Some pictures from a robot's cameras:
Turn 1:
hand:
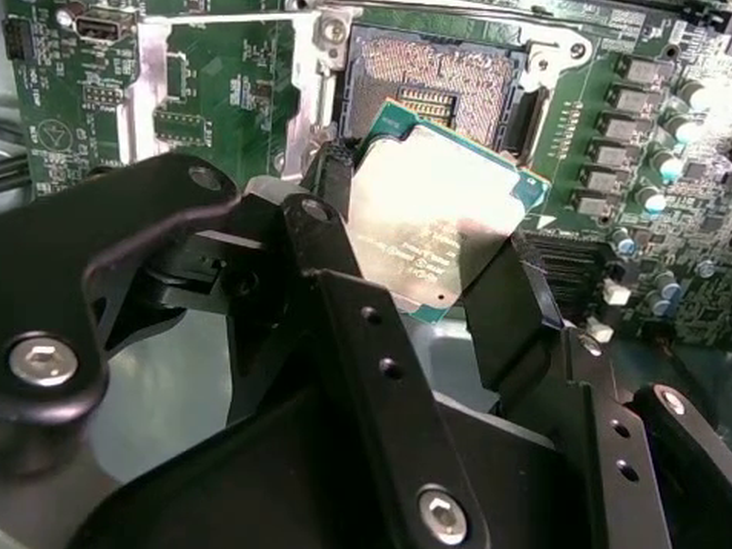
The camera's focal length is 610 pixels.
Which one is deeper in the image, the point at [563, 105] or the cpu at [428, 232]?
The point at [563, 105].
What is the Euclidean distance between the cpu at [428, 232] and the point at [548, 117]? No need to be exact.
Roughly 9 centimetres.
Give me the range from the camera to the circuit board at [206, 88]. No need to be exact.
Roughly 21 centimetres.
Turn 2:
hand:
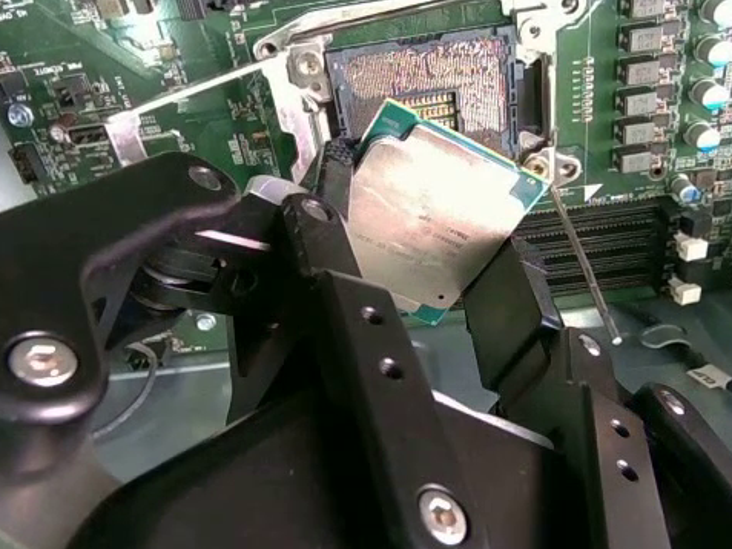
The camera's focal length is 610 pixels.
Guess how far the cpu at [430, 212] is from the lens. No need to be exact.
Roughly 15 centimetres.
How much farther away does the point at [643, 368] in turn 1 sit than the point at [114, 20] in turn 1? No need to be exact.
Roughly 7 centimetres.
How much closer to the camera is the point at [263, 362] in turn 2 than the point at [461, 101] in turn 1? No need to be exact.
10 centimetres.
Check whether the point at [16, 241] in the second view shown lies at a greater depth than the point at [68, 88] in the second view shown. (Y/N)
N.
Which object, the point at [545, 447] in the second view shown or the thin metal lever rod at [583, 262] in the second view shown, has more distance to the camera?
The thin metal lever rod at [583, 262] in the second view shown.
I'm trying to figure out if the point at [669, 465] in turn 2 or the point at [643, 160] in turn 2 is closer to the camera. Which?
The point at [669, 465] in turn 2.
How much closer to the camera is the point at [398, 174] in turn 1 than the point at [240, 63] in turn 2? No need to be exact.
5 centimetres.
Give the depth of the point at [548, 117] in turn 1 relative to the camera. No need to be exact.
Roughly 21 centimetres.
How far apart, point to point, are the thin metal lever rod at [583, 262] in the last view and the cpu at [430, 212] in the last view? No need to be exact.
Roughly 10 centimetres.
